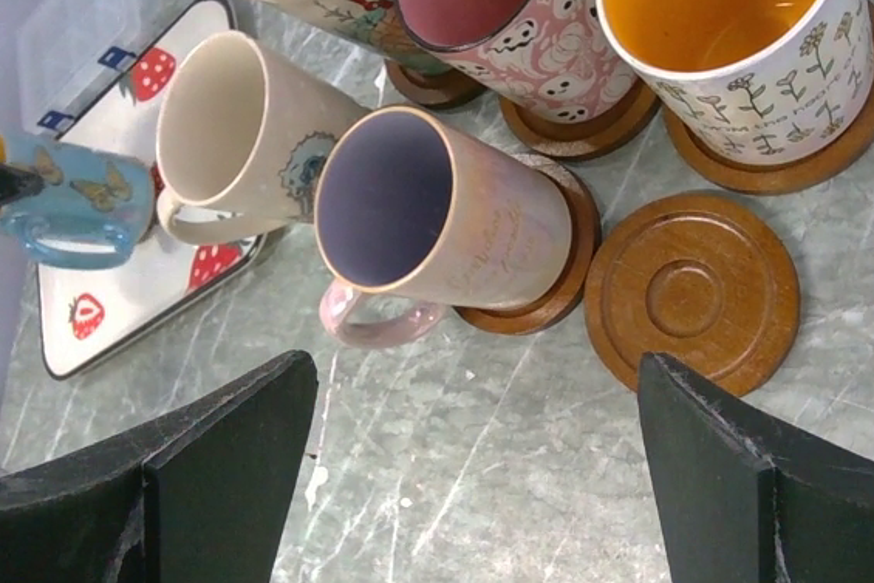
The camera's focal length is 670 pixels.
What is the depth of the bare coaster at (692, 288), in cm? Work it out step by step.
Actual size ≈ 10.9 cm
Opposite edges: (585, 286), (800, 299)
Size in pixels = √((800 - 585)² + (299 - 286)²) = 215 px
Distance from the camera = focal length × actual size / size in pixels = 670 × 10.9 / 215 = 34.0 cm
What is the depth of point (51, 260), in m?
0.570
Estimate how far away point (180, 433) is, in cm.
9.4
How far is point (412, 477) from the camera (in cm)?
43.2
